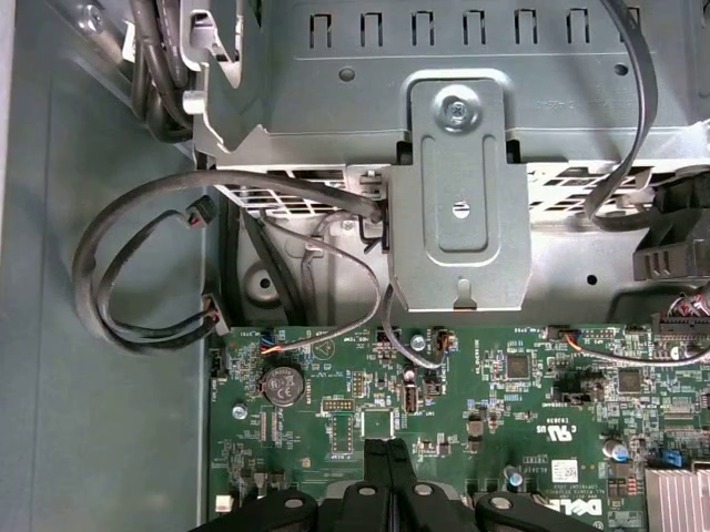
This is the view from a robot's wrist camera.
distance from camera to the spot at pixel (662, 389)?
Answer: 0.227 metres.
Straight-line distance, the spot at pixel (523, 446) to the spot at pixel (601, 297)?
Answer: 0.094 metres.
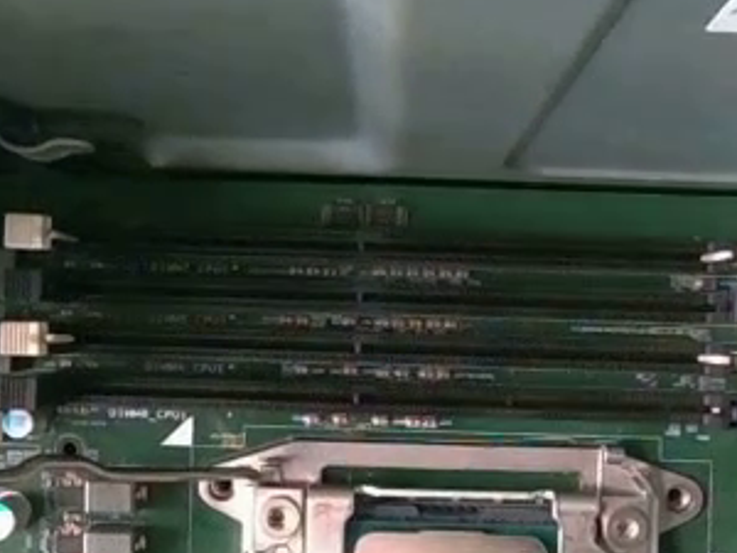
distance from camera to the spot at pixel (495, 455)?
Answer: 0.197 metres.
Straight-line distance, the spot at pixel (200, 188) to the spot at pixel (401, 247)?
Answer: 0.044 metres.
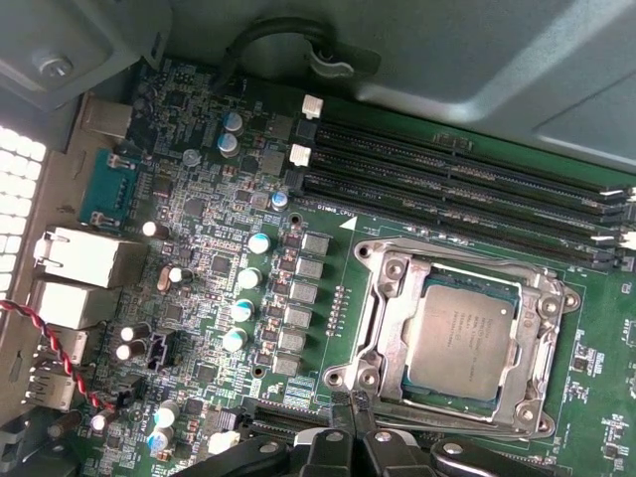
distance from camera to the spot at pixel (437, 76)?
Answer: 0.149 metres.
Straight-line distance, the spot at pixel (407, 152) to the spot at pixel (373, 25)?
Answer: 0.058 metres.
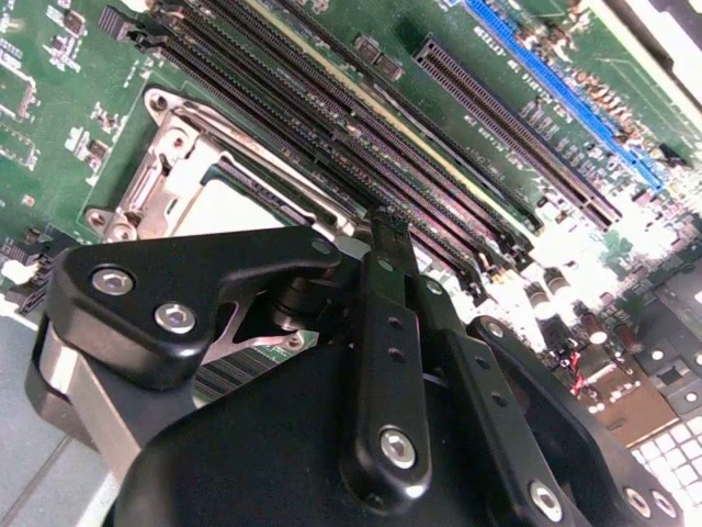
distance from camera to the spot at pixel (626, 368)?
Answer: 0.179 metres.
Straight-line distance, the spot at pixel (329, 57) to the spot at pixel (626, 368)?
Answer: 0.168 metres.
